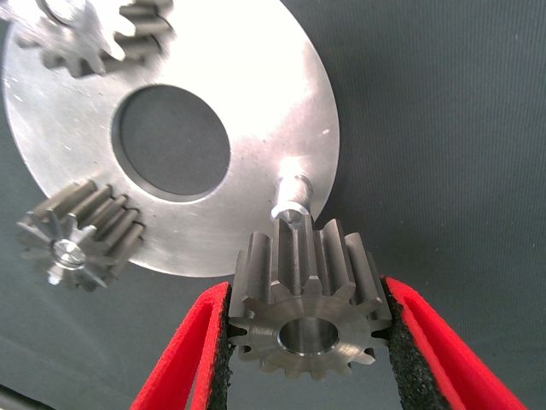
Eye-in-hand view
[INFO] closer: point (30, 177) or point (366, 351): Point (366, 351)
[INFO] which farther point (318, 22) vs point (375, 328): Point (318, 22)
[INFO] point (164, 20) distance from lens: 11 centimeters
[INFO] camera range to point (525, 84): 12 centimeters
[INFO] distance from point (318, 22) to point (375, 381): 20 centimeters
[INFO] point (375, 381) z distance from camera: 21 centimeters
